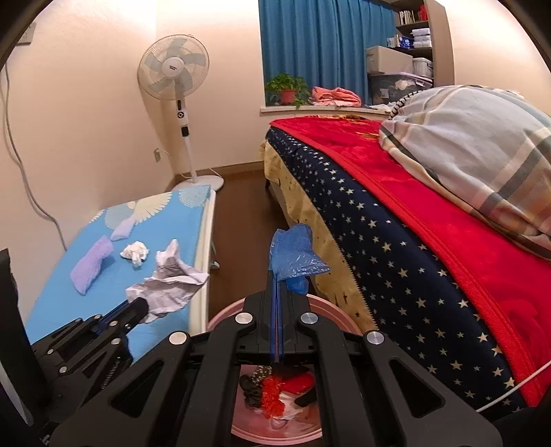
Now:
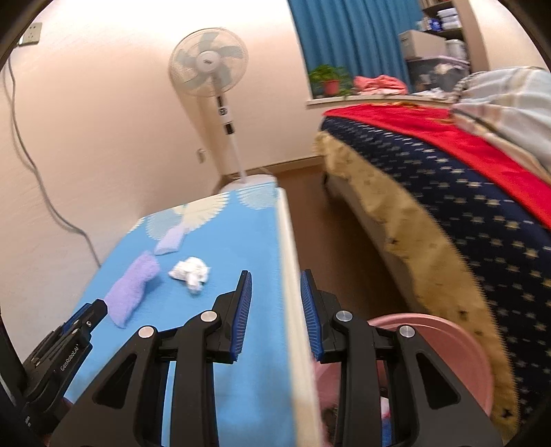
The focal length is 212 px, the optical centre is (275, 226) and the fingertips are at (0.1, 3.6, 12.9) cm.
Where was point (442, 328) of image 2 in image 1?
[327, 309]
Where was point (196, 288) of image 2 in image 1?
[137, 263]
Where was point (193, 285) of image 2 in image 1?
[136, 261]
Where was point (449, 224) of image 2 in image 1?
[330, 224]
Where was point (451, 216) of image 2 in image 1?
[334, 217]
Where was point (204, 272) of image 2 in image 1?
[144, 252]
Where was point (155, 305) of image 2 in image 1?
[108, 278]
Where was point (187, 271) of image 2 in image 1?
[133, 250]
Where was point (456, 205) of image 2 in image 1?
[337, 208]
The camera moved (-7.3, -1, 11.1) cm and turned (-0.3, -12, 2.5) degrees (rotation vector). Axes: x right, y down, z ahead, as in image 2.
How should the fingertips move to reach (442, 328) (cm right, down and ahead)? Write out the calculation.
Match in image 1: (327, 309)
Lens distortion: too large to triangulate
Depth ≈ 18.8 cm
Right of the camera ≈ 21.9 cm
Down from the camera ≈ 13.5 cm
From the fingertips = (right, down, depth) − fingertips = (21.9, 13.5, 18.8) − (0.1, 3.6, 12.9) = (21.8, 9.9, 5.9) cm
Between the fingers? no
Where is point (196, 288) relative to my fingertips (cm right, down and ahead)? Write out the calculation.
Match in image 1: (137, 263)
Lens distortion: too large to triangulate
Depth ≈ 27.5 cm
Right of the camera ≈ -11.2 cm
Down from the camera ≈ 8.7 cm
From the fingertips = (right, down, depth) − fingertips = (-11.2, 8.7, 27.5) − (0.1, 3.6, 12.9) = (-11.3, 5.1, 14.6) cm
Between the fingers? no
